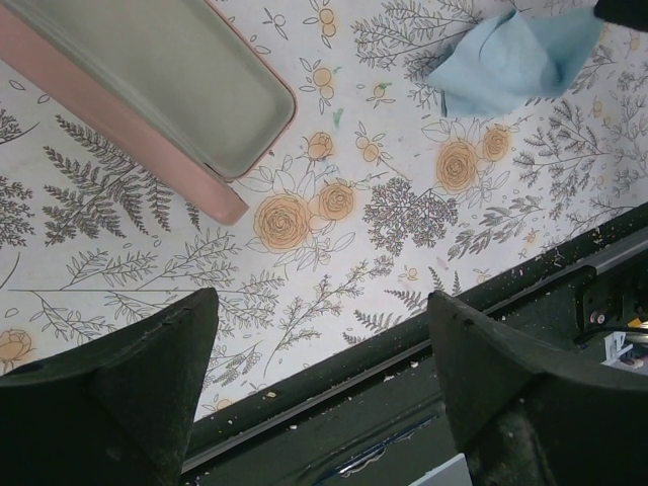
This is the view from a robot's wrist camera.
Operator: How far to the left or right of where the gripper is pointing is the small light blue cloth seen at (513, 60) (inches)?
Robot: I'd say 5.5 in to the right.
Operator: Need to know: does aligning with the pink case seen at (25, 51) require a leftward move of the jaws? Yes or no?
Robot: Yes
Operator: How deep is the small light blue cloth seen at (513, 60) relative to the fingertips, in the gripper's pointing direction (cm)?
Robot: Something like 21.0 cm.
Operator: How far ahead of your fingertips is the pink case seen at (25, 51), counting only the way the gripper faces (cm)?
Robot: Close to 5.5 cm.
